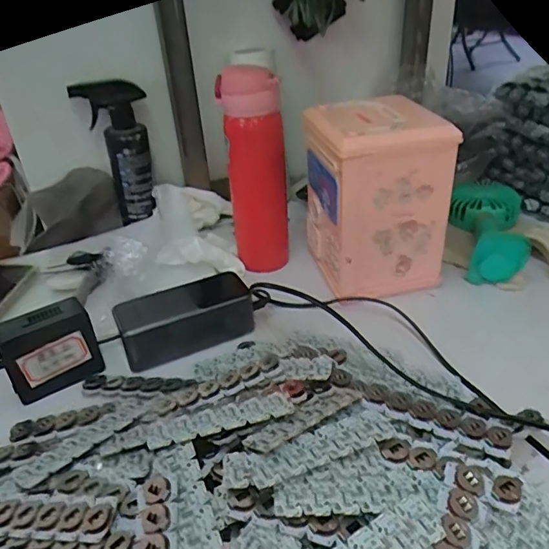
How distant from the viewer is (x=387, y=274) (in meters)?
0.56

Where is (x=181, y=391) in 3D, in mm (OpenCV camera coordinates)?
(-81, 101, 441)

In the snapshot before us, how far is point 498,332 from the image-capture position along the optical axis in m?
0.51

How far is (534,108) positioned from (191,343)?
0.54 metres

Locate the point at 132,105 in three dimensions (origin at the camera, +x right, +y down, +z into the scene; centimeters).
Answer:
(-19.3, -22.8, 69.1)

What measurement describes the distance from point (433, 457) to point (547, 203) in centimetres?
47.9

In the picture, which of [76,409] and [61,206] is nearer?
[76,409]

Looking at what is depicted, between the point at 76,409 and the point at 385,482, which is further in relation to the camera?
the point at 76,409

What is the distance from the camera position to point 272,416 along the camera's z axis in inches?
14.89

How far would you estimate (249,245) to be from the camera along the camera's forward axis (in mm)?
623

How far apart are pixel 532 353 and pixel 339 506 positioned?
267 mm

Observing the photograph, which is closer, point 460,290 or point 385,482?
point 385,482

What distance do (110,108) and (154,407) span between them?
0.44m

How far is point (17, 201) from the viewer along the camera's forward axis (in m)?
0.70

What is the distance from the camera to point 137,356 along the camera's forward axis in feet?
1.57

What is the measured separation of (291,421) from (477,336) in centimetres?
23.0

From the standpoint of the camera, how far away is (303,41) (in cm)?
73.0

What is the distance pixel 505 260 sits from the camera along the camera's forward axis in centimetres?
56.0

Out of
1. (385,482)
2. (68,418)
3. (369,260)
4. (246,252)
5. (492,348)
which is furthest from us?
(246,252)

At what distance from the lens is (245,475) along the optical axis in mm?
339

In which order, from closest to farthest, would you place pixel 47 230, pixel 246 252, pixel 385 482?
pixel 385 482, pixel 246 252, pixel 47 230

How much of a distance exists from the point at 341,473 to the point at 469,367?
7.37 inches

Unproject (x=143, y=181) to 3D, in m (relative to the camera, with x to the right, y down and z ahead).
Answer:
(-0.179, -0.127, 0.699)
